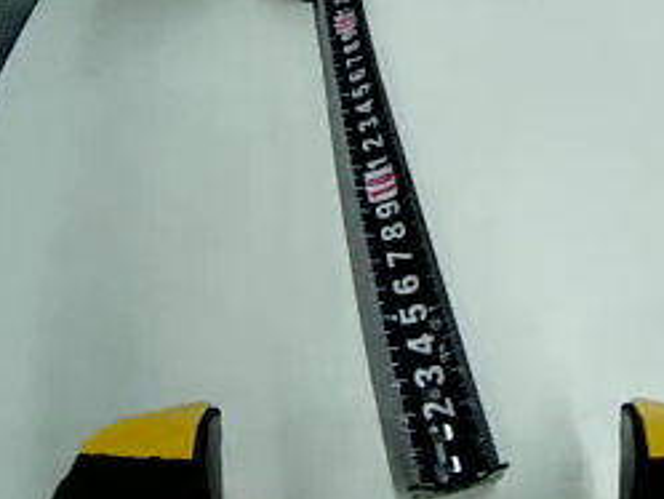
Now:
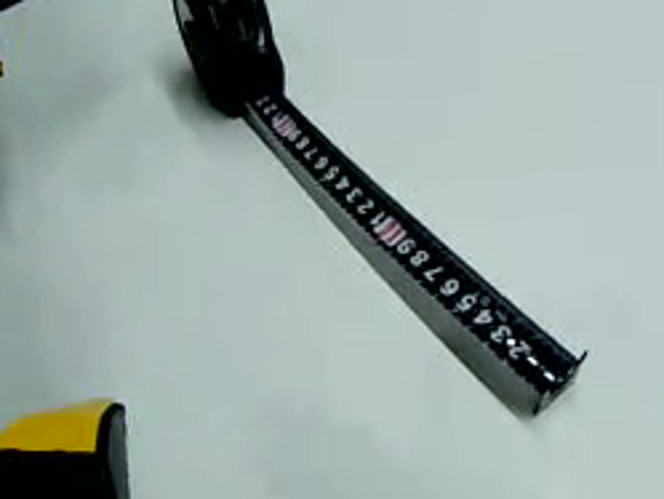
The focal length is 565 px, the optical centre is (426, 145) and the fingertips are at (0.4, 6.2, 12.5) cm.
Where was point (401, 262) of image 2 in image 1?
[370, 229]
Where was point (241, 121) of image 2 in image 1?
[310, 7]
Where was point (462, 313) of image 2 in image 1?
[399, 326]
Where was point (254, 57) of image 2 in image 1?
out of view
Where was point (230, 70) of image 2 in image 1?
out of view
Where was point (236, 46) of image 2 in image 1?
out of view
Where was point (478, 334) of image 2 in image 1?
[398, 361]
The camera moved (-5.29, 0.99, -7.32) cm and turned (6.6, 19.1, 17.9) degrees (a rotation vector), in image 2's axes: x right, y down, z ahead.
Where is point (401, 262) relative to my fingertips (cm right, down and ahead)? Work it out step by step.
Match in image 1: (370, 229)
Lens distortion: small
With the camera's turn undone = (370, 229) rotated by (-6.6, -19.1, -17.9) degrees = (209, 353)
Shift in x = 209 - 401 = -192 px
Pixels from centre = 209 - 426 = -217 px
Depth = (focal length * move right - pixels from centre * move ahead) / shift = (565 * (-5.29) - (-217) * (-7.32)) / (-192) = (-2988.85 - 1588.44) / (-192) = -4577.29 / (-192) = 23.8 cm
Right of the camera: about -1.1 cm
Down from the camera: about 5.1 cm
Offset = (right, down, depth) - fingertips = (-1.1, 5.1, 23.8) - (0.4, 6.2, 12.5) = (-1.5, -1.1, 11.3) cm
Is that point where the fingertips would close? no
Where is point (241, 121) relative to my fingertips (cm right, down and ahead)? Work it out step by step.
Match in image 1: (310, 7)
Lens distortion: small
With the camera's turn undone = (310, 7) rotated by (-6.6, -19.1, -17.9) degrees = (64, 138)
Shift in x = 64 - 241 = -177 px
Pixels from centre = 64 - 426 = -362 px
Depth = (focal length * move right - pixels from centre * move ahead) / shift = (565 * (-5.29) - (-362) * (-7.32)) / (-177) = (-2988.85 - 2649.84) / (-177) = -5638.69 / (-177) = 31.9 cm
Right of the camera: about -10.9 cm
Down from the camera: about -1.4 cm
Offset = (right, down, depth) - fingertips = (-10.9, -1.4, 31.9) - (0.4, 6.2, 12.5) = (-11.3, -7.6, 19.4) cm
Is that point where the fingertips would close? no
